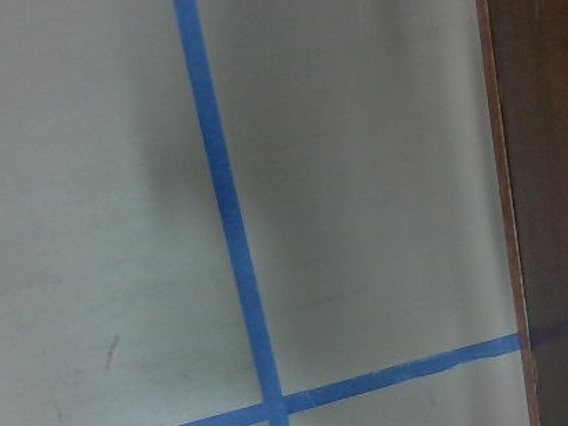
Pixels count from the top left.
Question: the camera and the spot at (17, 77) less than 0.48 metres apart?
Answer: Yep.

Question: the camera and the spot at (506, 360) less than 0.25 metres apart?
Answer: Nope.

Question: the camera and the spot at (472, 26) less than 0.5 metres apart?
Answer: Yep.

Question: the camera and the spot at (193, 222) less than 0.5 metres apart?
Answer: Yep.

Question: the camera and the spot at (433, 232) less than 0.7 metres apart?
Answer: Yep.

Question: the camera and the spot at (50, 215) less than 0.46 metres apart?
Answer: Yep.

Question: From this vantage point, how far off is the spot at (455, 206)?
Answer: About 0.329 metres.

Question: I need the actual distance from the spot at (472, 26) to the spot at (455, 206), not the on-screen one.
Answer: About 0.091 metres.

